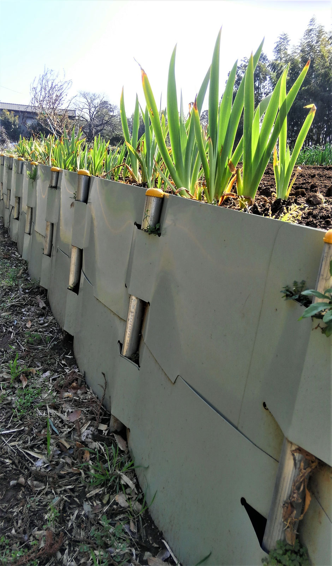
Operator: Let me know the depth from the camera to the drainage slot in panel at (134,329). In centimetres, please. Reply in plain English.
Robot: The distance from the camera to the drainage slot in panel at (134,329) is 120.6 cm.
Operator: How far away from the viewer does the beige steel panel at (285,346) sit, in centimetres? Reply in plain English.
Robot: The estimated depth of the beige steel panel at (285,346) from the camera is 75.3 cm.
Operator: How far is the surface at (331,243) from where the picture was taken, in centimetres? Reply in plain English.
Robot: From the viewpoint of this photo, the surface at (331,243) is 70.0 cm away.
